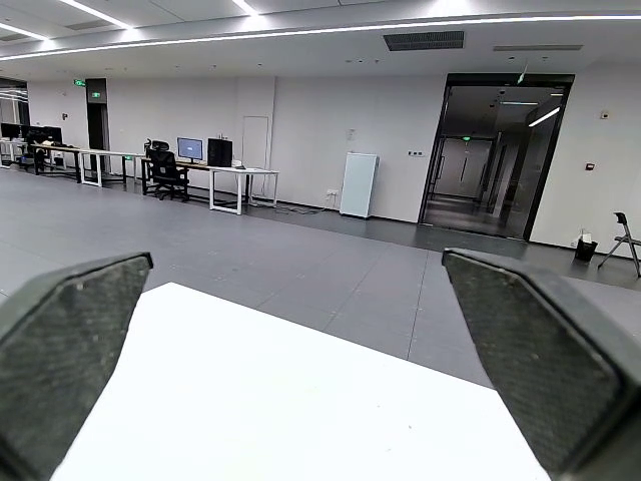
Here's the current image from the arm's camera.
What's the camera's distance to the surface at column 502, row 446 (cm)? Leave out the unit.
=> 31.2
Give the range difference of the surface at column 218, row 351 relative to the surface at column 68, row 357. Report lengths in cm. Leave out the unit.
=> 35.4
Say whether the surface at column 56, row 408 is located less than 3.3 cm from the camera that shot this.
=> no
Could you estimate how far the surface at column 243, row 414 is from the camera (cm)? Leave out the unit.
=> 32.0
Distance of the surface at column 25, row 298 from the lens (cm)? Leave out the unit.
=> 6.0
For this image, is the surface at column 335, row 371 less than 31 cm away from the camera?
=> no
